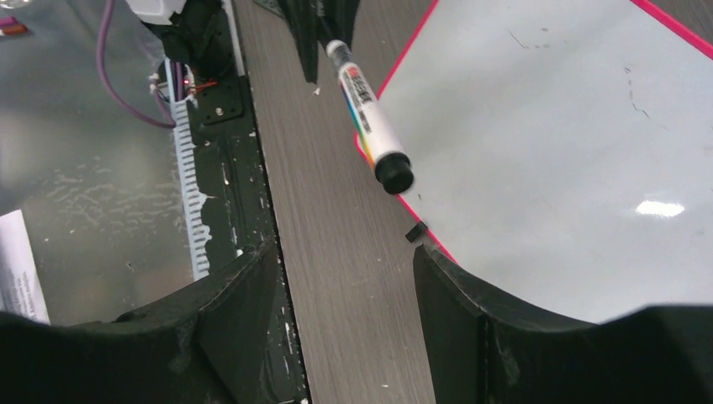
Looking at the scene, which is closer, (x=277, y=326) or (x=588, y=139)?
(x=588, y=139)

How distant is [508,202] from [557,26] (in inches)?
6.59

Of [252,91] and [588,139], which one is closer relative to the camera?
[588,139]

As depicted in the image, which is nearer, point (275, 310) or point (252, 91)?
point (275, 310)

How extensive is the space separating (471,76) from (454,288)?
1.077 feet

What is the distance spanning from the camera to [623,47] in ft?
0.930

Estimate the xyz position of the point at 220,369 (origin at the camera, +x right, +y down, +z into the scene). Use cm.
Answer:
(-3.1, 3.8, 8.5)

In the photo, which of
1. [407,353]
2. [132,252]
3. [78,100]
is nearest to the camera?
[407,353]

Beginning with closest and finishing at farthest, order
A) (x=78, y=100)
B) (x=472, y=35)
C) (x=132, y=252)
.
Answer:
(x=472, y=35) < (x=132, y=252) < (x=78, y=100)

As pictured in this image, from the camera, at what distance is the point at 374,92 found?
0.542 meters

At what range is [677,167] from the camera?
28.2cm

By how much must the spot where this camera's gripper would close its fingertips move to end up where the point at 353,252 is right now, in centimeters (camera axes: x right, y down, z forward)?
(0.5, 4.5, 35.0)

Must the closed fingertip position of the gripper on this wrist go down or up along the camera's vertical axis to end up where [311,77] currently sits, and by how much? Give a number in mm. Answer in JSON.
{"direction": "up", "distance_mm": 96}

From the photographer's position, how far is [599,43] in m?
0.293

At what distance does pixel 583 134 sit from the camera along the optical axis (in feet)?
1.040

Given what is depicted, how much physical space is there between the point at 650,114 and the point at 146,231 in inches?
23.93

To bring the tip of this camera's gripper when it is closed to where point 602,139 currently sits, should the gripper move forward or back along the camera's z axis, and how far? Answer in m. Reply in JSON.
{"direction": "forward", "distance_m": 0.160}

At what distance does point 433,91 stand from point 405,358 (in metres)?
0.328

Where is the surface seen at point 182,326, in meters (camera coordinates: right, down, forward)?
(-0.031, 0.022, 0.067)

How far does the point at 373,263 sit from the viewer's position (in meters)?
0.493

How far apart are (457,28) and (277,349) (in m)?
0.441

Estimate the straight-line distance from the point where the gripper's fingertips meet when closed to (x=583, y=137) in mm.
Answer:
279

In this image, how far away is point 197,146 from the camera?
555mm

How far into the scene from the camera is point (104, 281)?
0.530 meters

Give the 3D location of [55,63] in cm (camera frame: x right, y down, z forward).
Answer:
(-51.4, -24.8, 62.3)

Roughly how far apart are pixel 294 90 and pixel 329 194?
17.5 cm

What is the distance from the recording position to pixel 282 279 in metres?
0.503
